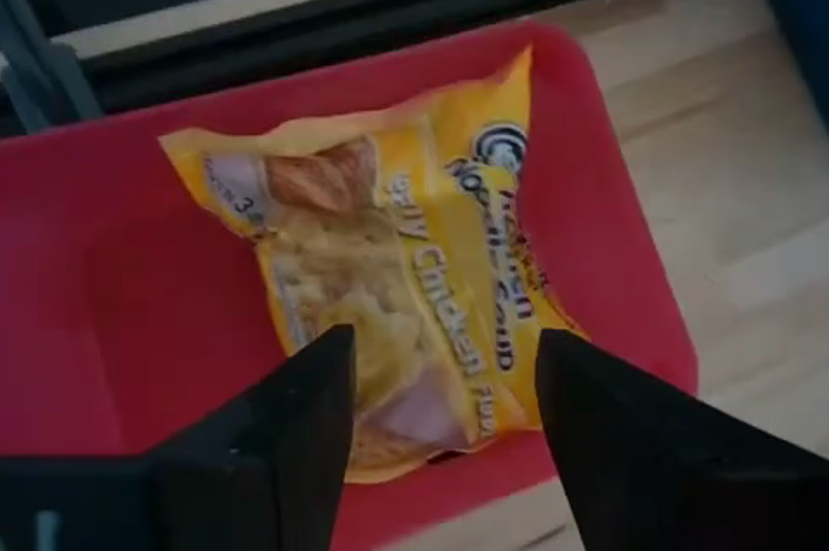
planar gripper move to the yellow Maruchan packet: 19 millimeters to the left; 19 millimeters up.
